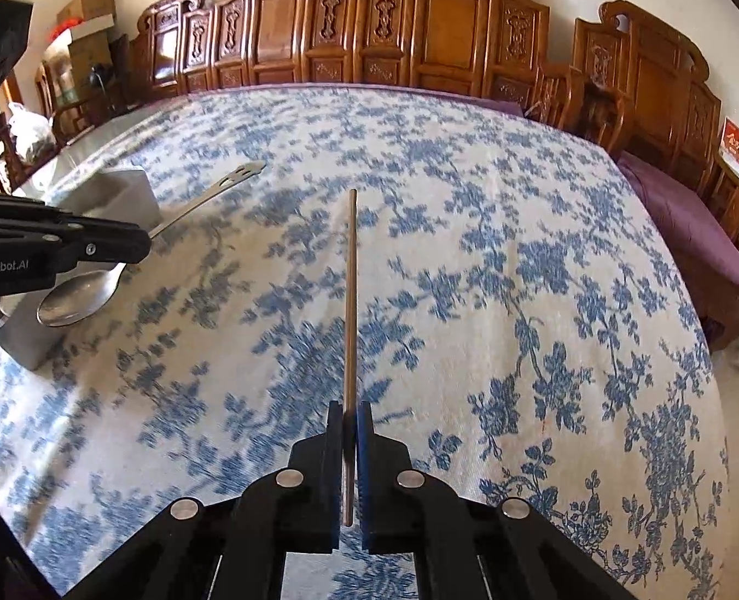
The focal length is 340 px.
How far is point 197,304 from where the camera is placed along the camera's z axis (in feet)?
0.68

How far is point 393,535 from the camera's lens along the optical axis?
62 mm

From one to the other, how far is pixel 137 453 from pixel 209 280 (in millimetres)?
129

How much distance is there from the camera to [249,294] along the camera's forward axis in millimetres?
212

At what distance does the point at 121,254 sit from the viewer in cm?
13.1

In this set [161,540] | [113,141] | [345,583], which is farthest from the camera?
[113,141]

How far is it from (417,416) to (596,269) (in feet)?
0.69

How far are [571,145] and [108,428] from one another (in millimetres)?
697

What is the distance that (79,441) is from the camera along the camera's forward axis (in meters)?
0.13

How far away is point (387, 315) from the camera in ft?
0.67

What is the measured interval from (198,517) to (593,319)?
0.25 m

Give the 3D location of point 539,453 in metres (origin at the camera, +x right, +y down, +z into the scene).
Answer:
(0.089, 0.076, 0.144)

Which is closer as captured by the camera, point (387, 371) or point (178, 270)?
point (387, 371)

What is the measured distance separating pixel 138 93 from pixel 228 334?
6.866ft

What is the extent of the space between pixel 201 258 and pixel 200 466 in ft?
0.53

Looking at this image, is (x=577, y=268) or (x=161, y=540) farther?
(x=577, y=268)

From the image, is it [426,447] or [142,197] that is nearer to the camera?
[426,447]

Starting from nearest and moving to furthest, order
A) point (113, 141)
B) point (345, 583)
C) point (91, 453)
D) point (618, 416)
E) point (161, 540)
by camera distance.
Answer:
point (161, 540)
point (345, 583)
point (91, 453)
point (618, 416)
point (113, 141)

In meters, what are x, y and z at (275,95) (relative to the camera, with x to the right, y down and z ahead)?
(-0.182, -0.426, 0.582)

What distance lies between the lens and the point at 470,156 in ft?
1.21

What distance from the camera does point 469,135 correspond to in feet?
1.39

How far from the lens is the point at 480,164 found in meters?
0.36

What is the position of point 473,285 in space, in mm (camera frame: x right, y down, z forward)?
(71, -11, 221)
